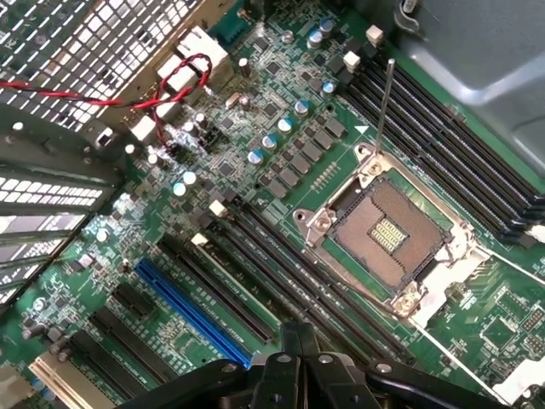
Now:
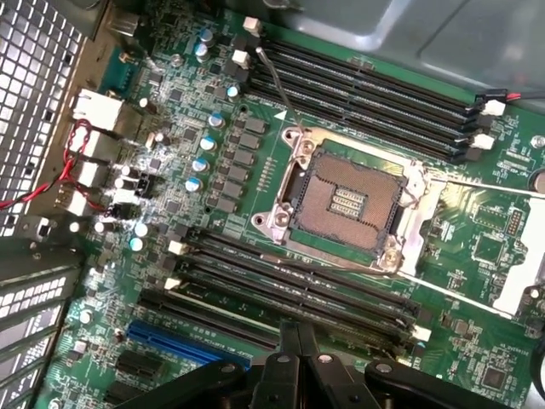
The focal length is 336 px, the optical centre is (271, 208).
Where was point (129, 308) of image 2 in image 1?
[144, 245]
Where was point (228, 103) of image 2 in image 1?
[318, 96]
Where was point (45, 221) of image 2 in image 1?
[108, 132]
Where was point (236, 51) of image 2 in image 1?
[350, 52]
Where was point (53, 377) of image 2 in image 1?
[48, 278]
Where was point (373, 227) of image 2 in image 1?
[402, 267]
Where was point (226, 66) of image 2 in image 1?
[331, 61]
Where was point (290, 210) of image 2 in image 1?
[334, 219]
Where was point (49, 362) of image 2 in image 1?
[51, 262]
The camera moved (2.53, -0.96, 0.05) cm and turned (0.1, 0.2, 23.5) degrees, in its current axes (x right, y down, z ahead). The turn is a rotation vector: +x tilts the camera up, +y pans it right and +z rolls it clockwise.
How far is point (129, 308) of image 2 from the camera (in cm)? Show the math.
Same point in image 1: (144, 245)
Lens distortion: small
With the camera's turn undone = (144, 245) rotated by (-0.1, -0.2, -23.5) degrees = (168, 294)
Disparity in x = 168 - 129 = 39 px
Pixels from centre = 168 - 271 = -103 px
Depth = (focal length * move right - pixels from centre * move ahead) / disparity = (336 * 2.53 - (-103) * 0.05) / 39 = (850.08 - (-5.15)) / 39 = 855.23 / 39 = 21.9 cm
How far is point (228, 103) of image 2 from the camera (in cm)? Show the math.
Same point in image 1: (318, 96)
Lens distortion: small
With the camera's turn undone = (318, 96) rotated by (-0.1, -0.2, -23.5) degrees = (268, 87)
Disparity in x = 268 - 228 = 40 px
Pixels from centre = 268 - 271 = -3 px
Depth = (focal length * move right - pixels from centre * move ahead) / disparity = (336 * 2.53 - (-3) * 0.05) / 40 = (850.08 - (-0.15)) / 40 = 850.23 / 40 = 21.3 cm
